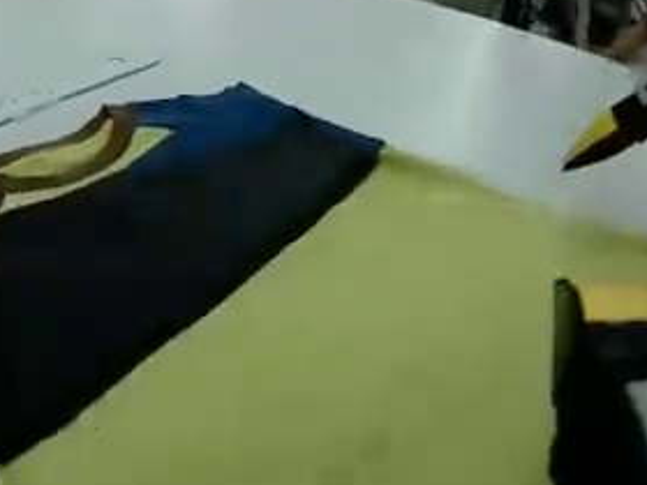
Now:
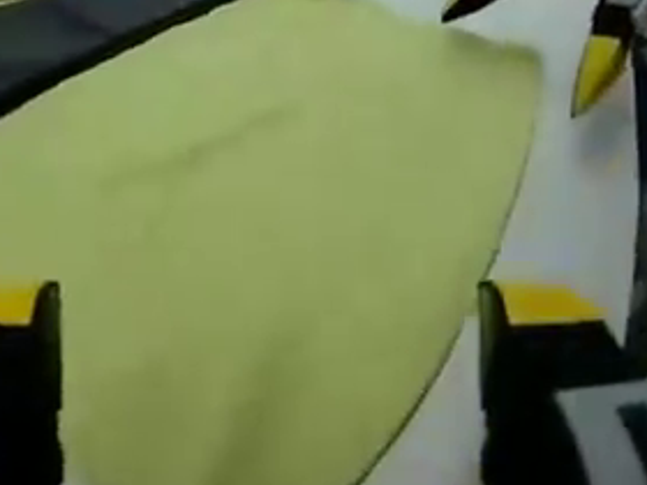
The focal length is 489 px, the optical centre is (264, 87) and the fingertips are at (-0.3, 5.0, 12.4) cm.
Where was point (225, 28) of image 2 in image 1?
[337, 246]
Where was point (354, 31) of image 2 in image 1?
[486, 239]
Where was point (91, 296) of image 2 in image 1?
out of view
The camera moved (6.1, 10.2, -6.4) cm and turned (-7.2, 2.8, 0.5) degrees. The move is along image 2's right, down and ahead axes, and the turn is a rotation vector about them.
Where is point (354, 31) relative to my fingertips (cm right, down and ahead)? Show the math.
Same point in image 1: (486, 239)
Lens distortion: too large to triangulate
Depth: about 35.6 cm
Right of the camera = (x - centre x) * depth / focal length = (354 - 264) * 35.6 / 489 = 6.6 cm
Down from the camera = (y - centre y) * depth / focal length = (31 - 87) * 35.6 / 489 = -4.1 cm
Offset = (right, down, depth) - fingertips = (6.6, -4.1, 35.6) - (-0.3, 5.0, 12.4) = (6.9, -9.1, 23.2) cm
Between the fingers? no
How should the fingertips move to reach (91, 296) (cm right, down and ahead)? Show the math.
Same point in image 1: out of view, so can't triangulate
Depth: about 16.2 cm
Right of the camera: about -6.5 cm
Down from the camera: about 7.8 cm
Offset = (right, down, depth) - fingertips = (-6.5, 7.8, 16.2) - (-0.3, 5.0, 12.4) = (-6.2, 2.8, 3.8) cm
Between the fingers? no
